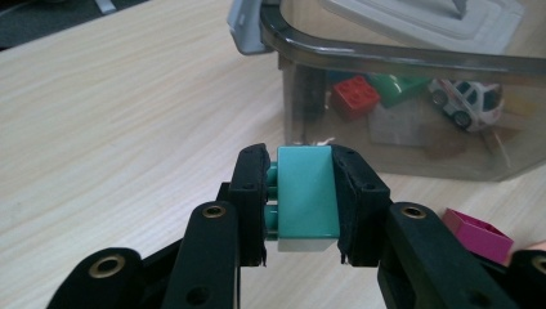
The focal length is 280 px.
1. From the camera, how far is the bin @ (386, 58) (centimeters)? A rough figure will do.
12
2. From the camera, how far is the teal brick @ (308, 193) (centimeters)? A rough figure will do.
10
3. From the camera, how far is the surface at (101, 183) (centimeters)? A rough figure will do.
23
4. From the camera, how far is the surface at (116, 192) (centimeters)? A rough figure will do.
23
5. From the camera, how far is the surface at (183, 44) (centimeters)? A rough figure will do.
33
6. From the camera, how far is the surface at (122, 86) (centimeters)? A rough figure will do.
29
